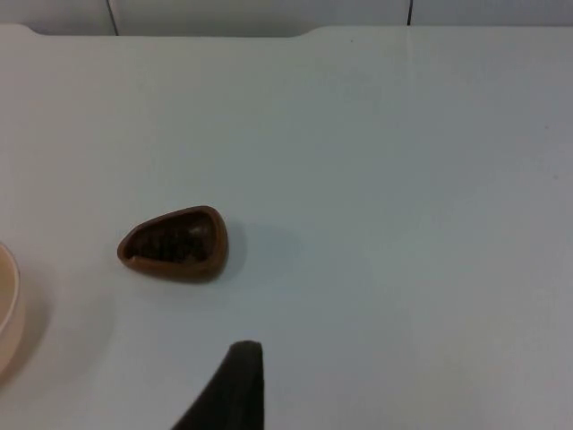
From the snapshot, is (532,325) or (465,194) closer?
(532,325)

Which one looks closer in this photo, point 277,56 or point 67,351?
point 67,351

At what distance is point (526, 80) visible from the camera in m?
0.630

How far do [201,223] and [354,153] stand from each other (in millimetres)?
180

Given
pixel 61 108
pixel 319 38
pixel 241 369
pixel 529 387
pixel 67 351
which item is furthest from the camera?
pixel 319 38

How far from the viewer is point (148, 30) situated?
75.3 cm

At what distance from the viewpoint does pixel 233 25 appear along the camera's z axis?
2.420 ft

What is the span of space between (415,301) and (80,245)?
0.300 metres

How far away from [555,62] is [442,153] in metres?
0.221

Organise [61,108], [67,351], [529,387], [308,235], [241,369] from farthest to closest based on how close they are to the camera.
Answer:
1. [61,108]
2. [308,235]
3. [67,351]
4. [529,387]
5. [241,369]

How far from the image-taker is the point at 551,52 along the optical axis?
664 mm

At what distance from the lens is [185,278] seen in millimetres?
465

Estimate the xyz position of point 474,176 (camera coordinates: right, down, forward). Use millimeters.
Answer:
(184, -53, 533)

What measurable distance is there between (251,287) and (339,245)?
0.088 m

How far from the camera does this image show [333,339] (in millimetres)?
426

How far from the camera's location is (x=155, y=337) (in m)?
0.434

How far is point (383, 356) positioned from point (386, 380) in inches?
0.76

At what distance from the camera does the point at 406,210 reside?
1.667ft

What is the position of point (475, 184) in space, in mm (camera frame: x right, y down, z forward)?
(182, -44, 525)

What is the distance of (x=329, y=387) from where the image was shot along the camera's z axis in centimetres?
40.0

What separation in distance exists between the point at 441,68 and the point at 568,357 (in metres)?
0.377

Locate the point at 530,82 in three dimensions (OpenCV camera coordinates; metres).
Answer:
(0.278, -0.168, 0.626)

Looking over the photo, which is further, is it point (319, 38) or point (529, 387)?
point (319, 38)
